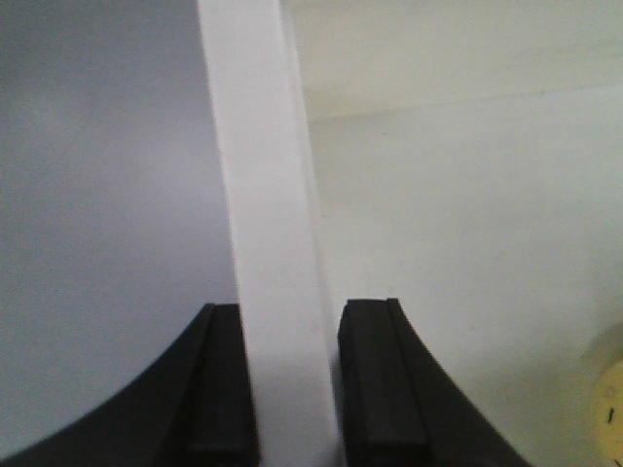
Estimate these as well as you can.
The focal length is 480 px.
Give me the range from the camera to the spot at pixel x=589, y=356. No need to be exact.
31 centimeters
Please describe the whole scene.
Two black gripper fingers reach in from the bottom, with a long whitish strip running up between them to the top of the view. Behind them is a grey area on the left and paler, cream and greyish surfaces on the right. Part of a yellow object with a dark mark on it shows at the lower right edge.
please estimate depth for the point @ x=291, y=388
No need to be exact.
9 centimeters
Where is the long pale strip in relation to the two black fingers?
Between them
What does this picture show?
It is a blurry close-up of a long pale strip between two black gripper fingers, with plain pale and grey surfaces behind it.
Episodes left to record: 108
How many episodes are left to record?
There are 108 episodes left to record.
